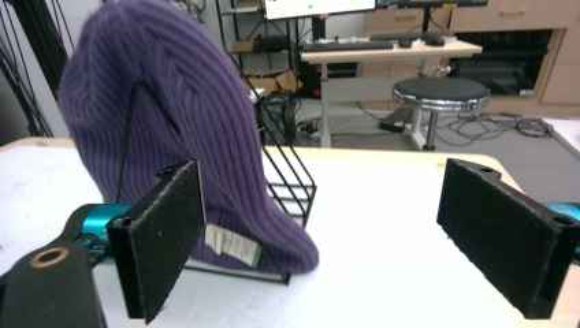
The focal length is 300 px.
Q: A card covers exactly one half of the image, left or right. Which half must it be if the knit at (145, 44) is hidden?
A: Left.
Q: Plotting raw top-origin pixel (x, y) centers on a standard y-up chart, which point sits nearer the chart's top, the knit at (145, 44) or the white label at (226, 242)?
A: The white label.
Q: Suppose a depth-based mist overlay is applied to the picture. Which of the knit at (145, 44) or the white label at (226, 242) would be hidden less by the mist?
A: The knit.
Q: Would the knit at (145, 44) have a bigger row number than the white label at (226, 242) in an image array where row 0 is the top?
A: No.
